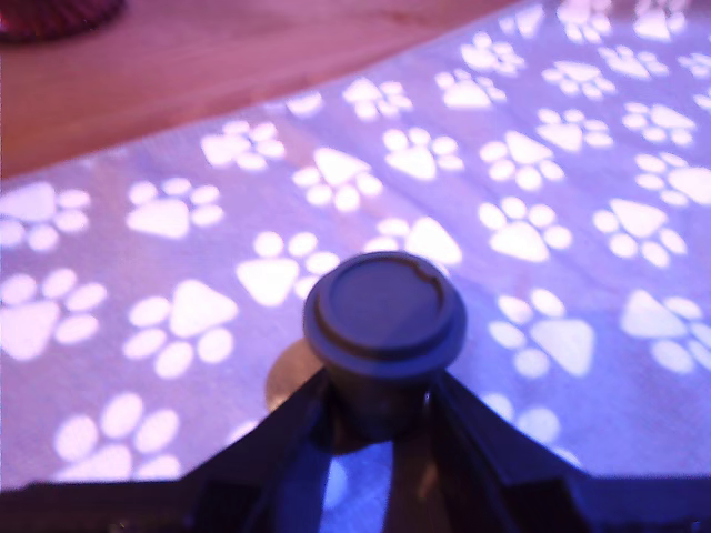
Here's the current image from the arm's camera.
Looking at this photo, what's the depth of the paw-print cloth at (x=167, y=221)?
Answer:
17.5 centimeters
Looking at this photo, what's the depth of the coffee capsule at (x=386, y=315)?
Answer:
9.6 centimeters
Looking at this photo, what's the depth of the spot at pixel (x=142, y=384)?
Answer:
13.5 centimeters
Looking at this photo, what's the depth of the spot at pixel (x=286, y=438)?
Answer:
9.1 centimeters
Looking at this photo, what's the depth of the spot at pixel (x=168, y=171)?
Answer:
19.2 centimeters
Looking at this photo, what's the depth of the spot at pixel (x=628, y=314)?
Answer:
15.7 centimeters
